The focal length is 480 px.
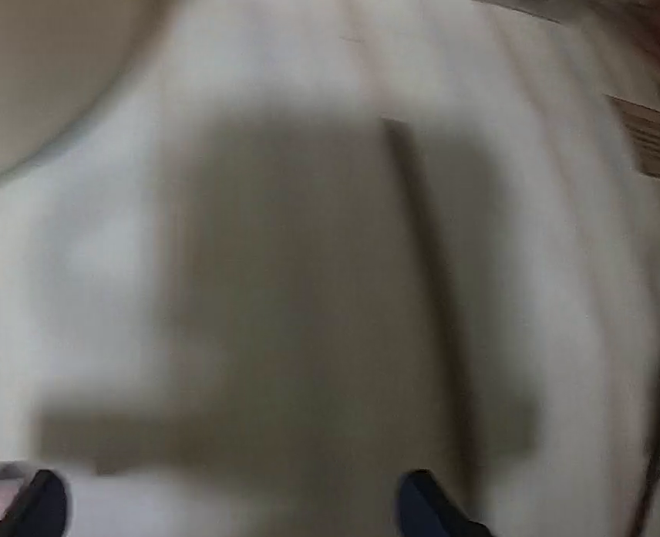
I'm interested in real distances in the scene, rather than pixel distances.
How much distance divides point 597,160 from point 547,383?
0.12 m

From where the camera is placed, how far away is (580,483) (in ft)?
0.52

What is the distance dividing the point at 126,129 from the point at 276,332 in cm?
9.1

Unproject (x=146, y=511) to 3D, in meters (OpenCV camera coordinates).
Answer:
(-0.054, 0.074, 0.122)

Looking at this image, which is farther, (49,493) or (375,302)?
(375,302)

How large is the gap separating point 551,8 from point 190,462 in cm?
33.5

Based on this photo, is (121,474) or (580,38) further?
(580,38)

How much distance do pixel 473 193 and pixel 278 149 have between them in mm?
77

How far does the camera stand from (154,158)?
15.4 cm

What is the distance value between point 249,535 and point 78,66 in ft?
0.59

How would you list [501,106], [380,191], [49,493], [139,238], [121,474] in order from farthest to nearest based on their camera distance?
1. [501,106]
2. [380,191]
3. [139,238]
4. [121,474]
5. [49,493]

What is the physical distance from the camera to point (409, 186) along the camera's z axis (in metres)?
0.17

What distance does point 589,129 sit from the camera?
0.21 m

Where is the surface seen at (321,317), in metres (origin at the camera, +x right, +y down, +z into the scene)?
(-0.003, 0.016, 0.153)

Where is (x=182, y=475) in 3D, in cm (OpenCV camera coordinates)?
(-4.4, 6.3, 12.8)

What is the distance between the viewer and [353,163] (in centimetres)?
17.1

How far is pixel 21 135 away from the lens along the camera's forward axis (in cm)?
14.6

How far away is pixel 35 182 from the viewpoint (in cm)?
14.3

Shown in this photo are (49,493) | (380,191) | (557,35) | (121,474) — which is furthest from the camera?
(557,35)

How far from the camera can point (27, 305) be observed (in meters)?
0.13

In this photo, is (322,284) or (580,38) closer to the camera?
(322,284)

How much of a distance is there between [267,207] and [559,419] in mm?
136

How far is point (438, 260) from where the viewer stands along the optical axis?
0.555 feet
